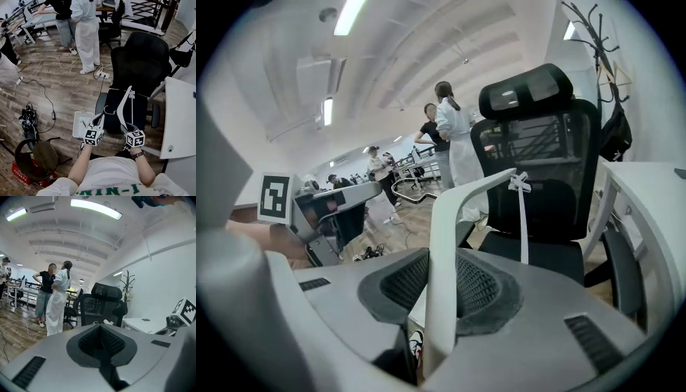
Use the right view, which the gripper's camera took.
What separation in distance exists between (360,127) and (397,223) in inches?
171.14

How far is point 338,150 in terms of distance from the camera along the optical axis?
340.5cm

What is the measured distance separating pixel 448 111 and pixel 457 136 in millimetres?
251

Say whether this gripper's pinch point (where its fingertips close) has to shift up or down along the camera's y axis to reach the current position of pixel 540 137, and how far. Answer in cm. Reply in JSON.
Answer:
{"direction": "up", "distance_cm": 26.0}

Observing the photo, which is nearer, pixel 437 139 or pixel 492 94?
pixel 492 94

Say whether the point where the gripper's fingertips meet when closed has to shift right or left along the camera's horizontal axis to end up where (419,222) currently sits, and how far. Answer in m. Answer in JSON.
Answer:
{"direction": "left", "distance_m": 0.348}

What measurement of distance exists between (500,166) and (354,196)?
20.71 inches

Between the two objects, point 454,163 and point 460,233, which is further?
point 454,163

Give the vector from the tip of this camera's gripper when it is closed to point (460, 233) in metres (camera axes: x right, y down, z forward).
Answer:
(0.083, 0.118, 0.360)

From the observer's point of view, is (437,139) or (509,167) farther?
(437,139)

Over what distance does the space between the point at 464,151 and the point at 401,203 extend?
2.29 metres

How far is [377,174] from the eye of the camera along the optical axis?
8.687 feet

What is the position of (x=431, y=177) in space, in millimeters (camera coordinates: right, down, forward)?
(-395, -489, 3956)

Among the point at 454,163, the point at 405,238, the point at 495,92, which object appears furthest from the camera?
the point at 405,238

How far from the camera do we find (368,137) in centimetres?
407.3

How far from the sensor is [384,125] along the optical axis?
4311mm

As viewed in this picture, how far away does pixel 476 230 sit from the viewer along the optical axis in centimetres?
124.2

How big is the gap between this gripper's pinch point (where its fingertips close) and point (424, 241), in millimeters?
1438

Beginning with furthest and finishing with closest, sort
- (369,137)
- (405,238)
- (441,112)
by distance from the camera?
(369,137)
(405,238)
(441,112)

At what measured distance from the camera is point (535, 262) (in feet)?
1.22

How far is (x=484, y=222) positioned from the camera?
4.193ft

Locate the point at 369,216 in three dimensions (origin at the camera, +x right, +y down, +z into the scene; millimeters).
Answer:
(-2025, 692, 2903)

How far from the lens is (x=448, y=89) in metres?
0.93

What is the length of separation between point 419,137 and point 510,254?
1772 millimetres

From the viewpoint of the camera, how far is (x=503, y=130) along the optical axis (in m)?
0.43

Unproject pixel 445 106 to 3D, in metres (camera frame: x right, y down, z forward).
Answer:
(0.035, -0.789, 0.934)

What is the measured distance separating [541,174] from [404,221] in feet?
6.81
